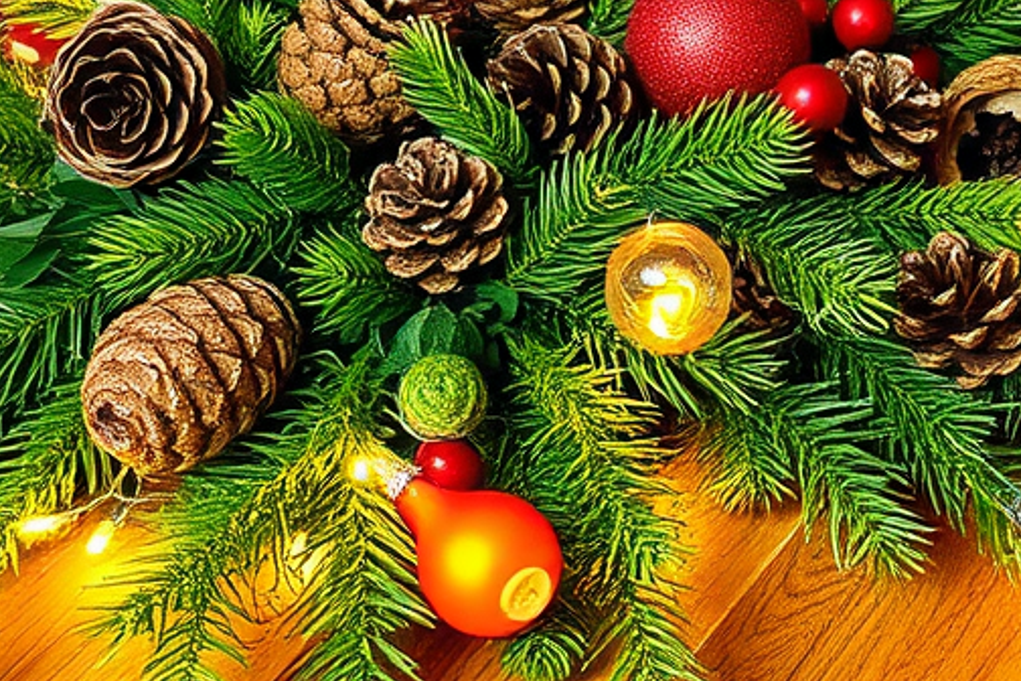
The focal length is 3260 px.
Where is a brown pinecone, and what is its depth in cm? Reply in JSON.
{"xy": [189, 371], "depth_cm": 139.3}
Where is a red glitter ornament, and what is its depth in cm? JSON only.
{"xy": [714, 31], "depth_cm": 148.9}
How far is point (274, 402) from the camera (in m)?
1.440
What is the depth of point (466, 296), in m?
1.463
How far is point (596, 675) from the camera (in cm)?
137.5
